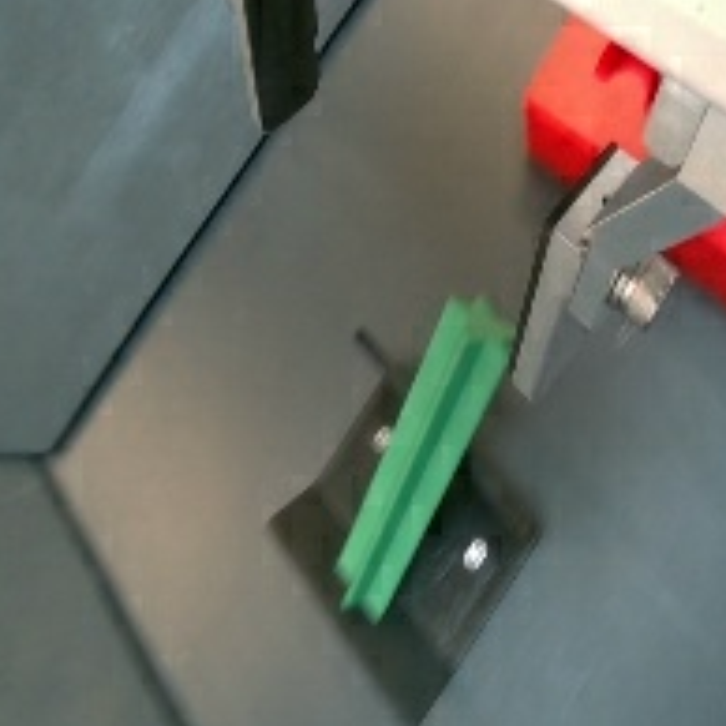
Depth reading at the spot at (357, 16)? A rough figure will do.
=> about 17 inches
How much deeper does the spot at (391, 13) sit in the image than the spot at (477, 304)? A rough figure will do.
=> about 6 inches
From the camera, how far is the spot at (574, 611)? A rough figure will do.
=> about 13 inches
